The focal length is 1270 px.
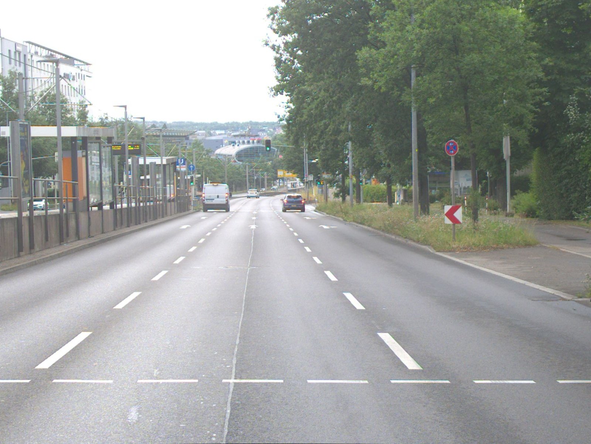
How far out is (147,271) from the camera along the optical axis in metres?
25.4

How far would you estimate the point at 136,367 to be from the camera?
453 inches

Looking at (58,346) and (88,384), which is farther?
(58,346)

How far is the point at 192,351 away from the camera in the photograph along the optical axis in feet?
41.3

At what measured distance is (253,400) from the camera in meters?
9.75

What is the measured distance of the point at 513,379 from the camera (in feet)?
36.4

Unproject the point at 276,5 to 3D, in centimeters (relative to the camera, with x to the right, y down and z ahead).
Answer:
(-71, -792, 4664)

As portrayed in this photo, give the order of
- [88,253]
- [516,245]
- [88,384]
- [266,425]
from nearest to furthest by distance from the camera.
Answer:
[266,425]
[88,384]
[88,253]
[516,245]

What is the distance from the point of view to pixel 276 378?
10859 mm

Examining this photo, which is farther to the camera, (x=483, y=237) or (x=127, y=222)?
(x=127, y=222)

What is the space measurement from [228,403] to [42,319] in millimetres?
6656

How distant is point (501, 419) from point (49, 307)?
9684 millimetres

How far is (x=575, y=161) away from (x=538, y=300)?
31.2 metres

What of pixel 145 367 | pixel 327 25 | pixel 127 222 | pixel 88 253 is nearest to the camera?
pixel 145 367

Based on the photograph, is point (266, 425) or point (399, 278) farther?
point (399, 278)

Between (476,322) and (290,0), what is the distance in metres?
29.6

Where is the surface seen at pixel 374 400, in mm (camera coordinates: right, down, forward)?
(610, 1365, 9800)

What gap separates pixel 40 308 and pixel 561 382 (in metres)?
8.59

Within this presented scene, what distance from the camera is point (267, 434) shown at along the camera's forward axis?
327 inches

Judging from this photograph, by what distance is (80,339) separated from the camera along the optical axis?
1370cm

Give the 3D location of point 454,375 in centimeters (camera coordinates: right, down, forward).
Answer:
(141, 134, 1120)

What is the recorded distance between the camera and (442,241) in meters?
35.6

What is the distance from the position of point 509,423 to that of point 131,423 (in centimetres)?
261
